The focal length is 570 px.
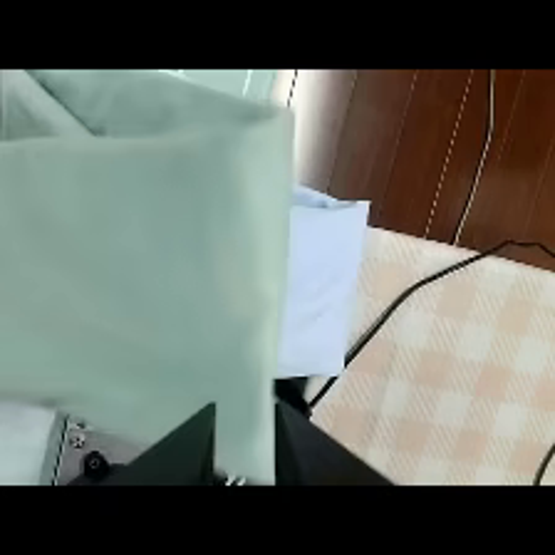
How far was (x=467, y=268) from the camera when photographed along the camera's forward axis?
56.6 centimetres

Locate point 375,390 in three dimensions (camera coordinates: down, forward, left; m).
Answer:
(0.079, 0.556, -0.132)

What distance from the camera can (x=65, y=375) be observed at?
388mm

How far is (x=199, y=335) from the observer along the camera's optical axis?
368 mm

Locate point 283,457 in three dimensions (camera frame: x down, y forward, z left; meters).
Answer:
(0.046, 0.177, -0.013)

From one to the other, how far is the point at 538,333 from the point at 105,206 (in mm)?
478

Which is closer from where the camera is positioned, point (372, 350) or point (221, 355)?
point (221, 355)

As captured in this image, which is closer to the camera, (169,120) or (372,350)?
(169,120)

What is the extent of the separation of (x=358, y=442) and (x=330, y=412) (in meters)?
0.04

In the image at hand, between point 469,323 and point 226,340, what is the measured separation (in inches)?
12.56

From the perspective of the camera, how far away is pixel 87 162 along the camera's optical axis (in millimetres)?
349

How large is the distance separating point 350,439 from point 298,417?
39.8 centimetres

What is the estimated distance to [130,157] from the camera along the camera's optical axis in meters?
0.35

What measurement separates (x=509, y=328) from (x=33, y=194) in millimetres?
479

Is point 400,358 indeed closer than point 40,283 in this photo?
No

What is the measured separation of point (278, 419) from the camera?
0.600 ft

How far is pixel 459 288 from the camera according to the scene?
22.33 inches

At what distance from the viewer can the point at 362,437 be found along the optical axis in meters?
0.56

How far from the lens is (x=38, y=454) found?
45.7cm

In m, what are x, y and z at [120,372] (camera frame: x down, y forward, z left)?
(0.043, 0.384, 0.082)

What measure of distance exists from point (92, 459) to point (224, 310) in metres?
0.20
